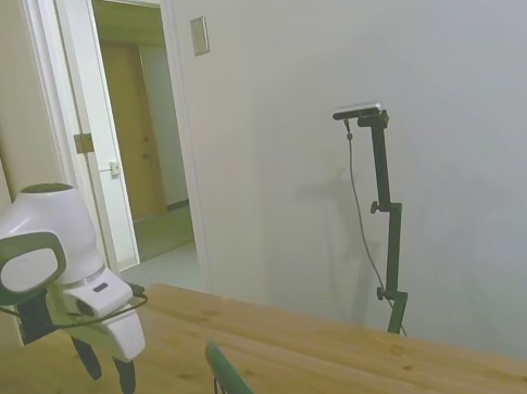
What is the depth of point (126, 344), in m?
0.593
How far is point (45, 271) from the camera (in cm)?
53.2
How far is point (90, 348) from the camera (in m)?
0.716
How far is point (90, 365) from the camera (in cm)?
72.1
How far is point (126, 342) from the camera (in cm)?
59.3
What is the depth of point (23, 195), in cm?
55.0
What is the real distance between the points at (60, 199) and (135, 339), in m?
0.219
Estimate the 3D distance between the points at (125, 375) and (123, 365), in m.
0.021
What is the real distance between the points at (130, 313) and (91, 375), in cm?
20.3
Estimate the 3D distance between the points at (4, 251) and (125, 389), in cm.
29.8
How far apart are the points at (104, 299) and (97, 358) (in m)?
0.202
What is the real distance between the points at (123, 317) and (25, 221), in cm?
18.0
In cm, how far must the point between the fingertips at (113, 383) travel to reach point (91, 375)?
4.4
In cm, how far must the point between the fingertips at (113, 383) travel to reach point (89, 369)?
4.9
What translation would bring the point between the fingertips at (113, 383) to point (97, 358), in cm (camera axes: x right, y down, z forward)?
-3.2, -3.7, 1.8
